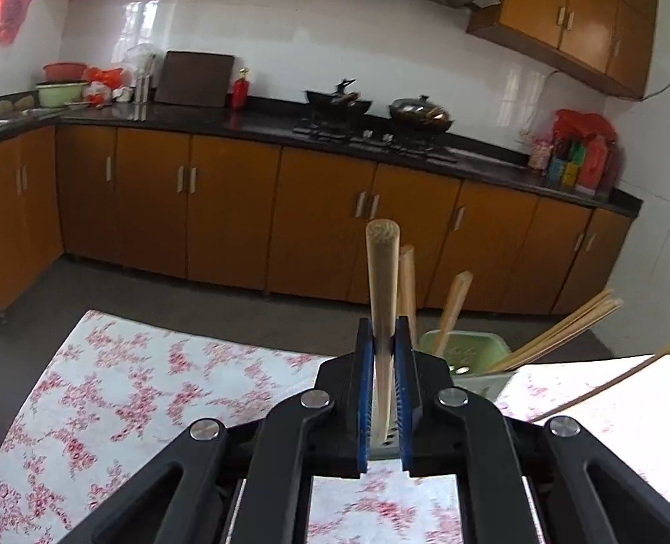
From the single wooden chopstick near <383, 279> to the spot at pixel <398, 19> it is 6 feet.
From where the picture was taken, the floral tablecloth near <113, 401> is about 1 foot away.
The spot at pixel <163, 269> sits 5 feet from the camera.
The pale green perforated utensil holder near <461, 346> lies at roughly 1 foot from the camera.
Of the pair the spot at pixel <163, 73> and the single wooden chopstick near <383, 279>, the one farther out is the spot at pixel <163, 73>.
